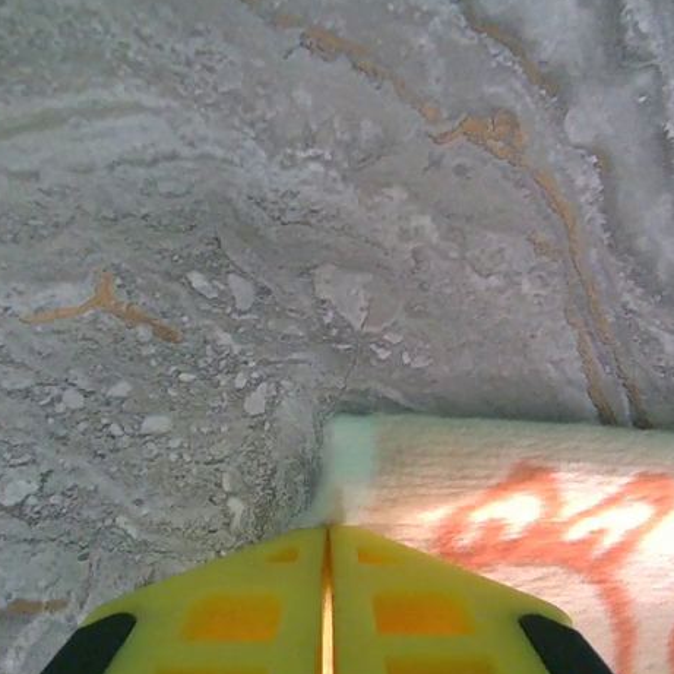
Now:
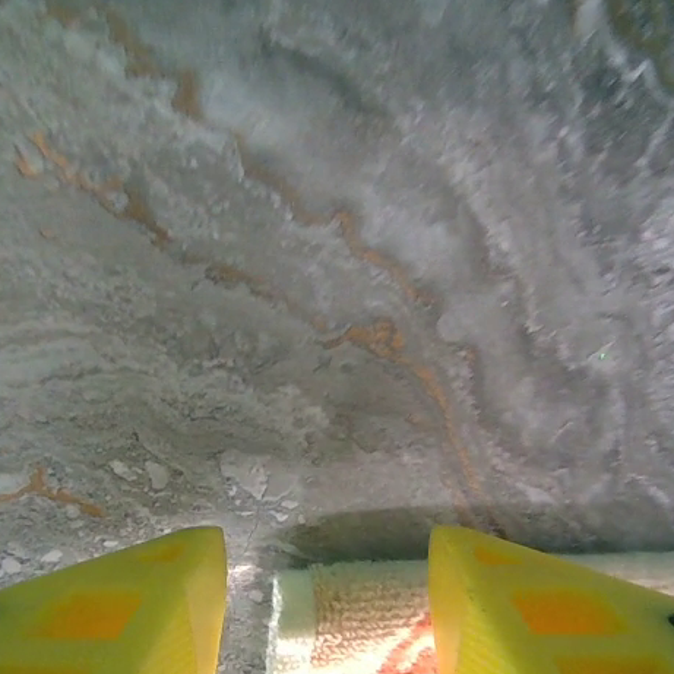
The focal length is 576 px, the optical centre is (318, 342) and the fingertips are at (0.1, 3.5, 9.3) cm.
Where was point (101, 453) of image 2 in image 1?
[177, 262]
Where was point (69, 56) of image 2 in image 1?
out of view
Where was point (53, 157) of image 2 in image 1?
out of view
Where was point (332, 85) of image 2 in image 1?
out of view
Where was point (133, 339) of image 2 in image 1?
[217, 119]
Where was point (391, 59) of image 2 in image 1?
out of view
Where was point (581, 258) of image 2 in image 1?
out of view
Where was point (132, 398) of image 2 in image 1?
[214, 193]
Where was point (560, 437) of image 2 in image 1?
out of view
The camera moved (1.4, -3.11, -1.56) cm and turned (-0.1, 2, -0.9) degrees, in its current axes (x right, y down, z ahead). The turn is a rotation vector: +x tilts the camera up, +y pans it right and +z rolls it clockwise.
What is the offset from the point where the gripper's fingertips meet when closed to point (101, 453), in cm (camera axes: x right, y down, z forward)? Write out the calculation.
In image 1: (177, 262)
Lens distortion: small
Corrected for the turn = (177, 262) rotated by (0.1, -2, 0.9) degrees = (157, 258)
Shift in y = 258 - 453 = -195 px
Pixels from centre = 258 - 342 = -84 px
Depth = (focal length × move down - pixels from centre × move ahead) / shift = (576 × (-3.11) - (-84) × (-1.56)) / (-195) = (-1791.36 - 131.04) / (-195) = -1922.4 / (-195) = 9.9 cm
Right of the camera = (x - centre x) × depth / focal length = (101 - 318) × 9.9 / 576 = -3.7 cm
Down from the camera = (y - centre y) × depth / focal length = (453 - 342) × 9.9 / 576 = 1.9 cm
Offset = (right, down, depth) - fingertips = (-3.7, 1.9, 9.9) - (0.1, 3.5, 9.3) = (-3.8, -1.6, 0.6) cm
Is that point where the fingertips would close? maybe
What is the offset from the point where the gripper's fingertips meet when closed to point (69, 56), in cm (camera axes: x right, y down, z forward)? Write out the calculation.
In image 1: out of view, so can't triangulate
Depth ≈ 8.4 cm
Right of the camera = (x - centre x) × depth / focal length = (69 - 318) × 8.4 / 576 = -3.6 cm
Down from the camera = (y - centre y) × depth / focal length = (56 - 342) × 8.4 / 576 = -4.2 cm
Offset = (right, down, depth) - fingertips = (-3.6, -4.2, 8.4) - (0.1, 3.5, 9.3) = (-3.7, -7.7, -0.9) cm
Is that point where the fingertips would close? no
